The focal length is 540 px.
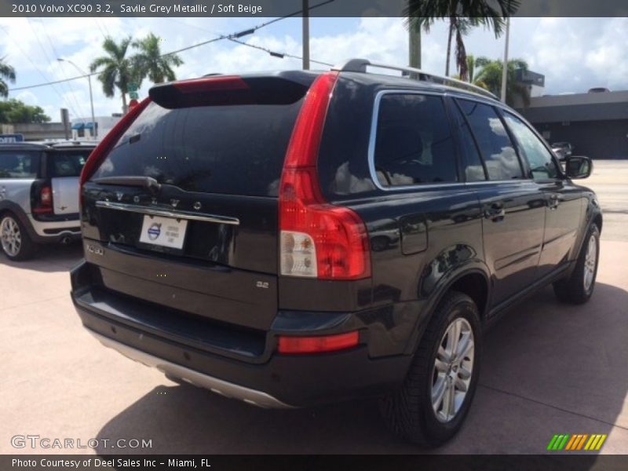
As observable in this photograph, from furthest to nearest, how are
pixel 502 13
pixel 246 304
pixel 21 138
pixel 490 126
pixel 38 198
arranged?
pixel 21 138
pixel 502 13
pixel 38 198
pixel 490 126
pixel 246 304

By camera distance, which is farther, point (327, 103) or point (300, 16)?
point (300, 16)

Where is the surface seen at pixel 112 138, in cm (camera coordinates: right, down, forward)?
(-120, -58, 325)

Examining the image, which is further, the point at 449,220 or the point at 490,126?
the point at 490,126

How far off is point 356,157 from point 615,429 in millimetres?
2119

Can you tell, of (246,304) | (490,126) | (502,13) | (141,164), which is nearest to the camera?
(246,304)

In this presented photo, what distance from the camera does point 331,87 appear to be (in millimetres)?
2422

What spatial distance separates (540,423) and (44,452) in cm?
268

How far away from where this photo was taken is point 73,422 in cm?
312

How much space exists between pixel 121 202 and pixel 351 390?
5.02 feet

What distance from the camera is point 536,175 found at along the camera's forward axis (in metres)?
4.14

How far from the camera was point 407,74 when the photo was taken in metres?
3.27

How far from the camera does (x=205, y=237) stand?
8.14 feet

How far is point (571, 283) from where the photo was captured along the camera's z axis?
498 centimetres

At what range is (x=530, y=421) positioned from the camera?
3.05 meters

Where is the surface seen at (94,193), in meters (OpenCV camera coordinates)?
(-1.24, -0.24, 3.06)

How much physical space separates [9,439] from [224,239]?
177 centimetres

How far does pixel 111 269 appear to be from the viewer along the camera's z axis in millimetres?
2963

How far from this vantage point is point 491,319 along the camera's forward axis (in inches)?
133

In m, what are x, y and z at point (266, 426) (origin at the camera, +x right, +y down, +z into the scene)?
(-0.27, 1.08, 3.07)

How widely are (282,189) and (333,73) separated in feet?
2.17

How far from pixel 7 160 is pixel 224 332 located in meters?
6.62

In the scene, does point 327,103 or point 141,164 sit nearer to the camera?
point 327,103
